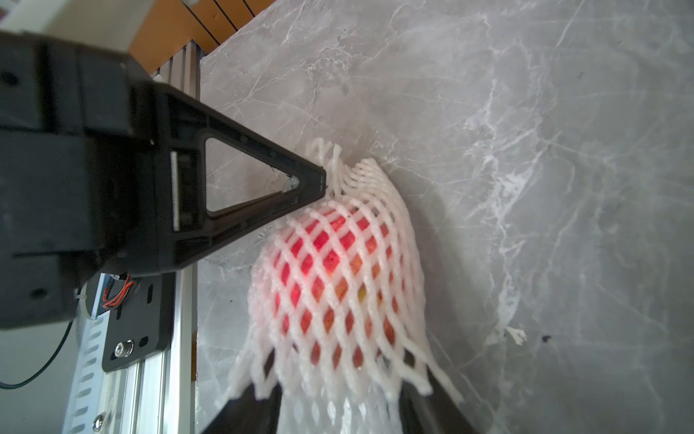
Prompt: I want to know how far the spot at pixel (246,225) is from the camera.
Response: about 11.4 cm

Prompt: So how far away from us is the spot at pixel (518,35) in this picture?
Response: about 16.0 cm

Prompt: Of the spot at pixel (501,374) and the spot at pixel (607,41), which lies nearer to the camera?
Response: the spot at pixel (501,374)

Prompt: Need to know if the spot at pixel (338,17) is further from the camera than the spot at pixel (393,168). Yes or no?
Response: yes

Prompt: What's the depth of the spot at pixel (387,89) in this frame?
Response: about 19.0 cm

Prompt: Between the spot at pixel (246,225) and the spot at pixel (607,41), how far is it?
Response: about 21.8 cm

